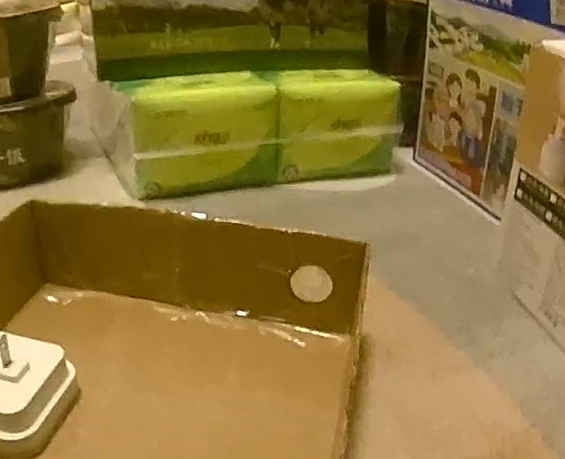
The surface at (428, 394) or the surface at (264, 44), farther from camera? Use a full sentence.
=> Out of the surface at (428, 394) and the surface at (264, 44), the one further from the camera is the surface at (264, 44).
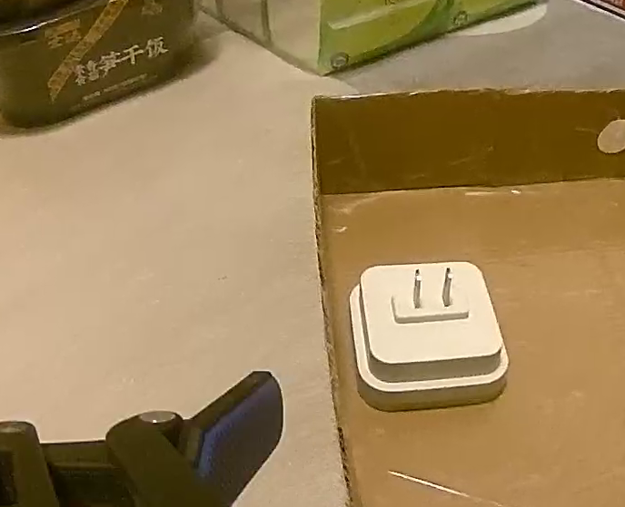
The surface at (495, 104) or the surface at (56, 75), farther from camera? Use a full sentence.
=> Out of the surface at (495, 104) and the surface at (56, 75), the one further from the camera is the surface at (56, 75).
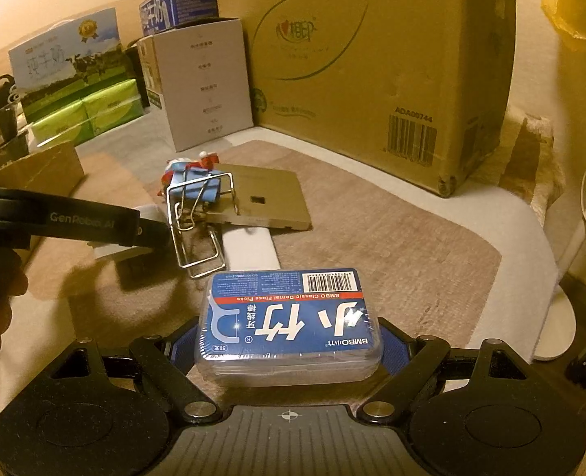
The surface at (394, 211) or the surface at (414, 277), farther from camera? Use a full sentence.
=> Out of the surface at (394, 211) and the surface at (414, 277), the one further from the camera is the surface at (394, 211).
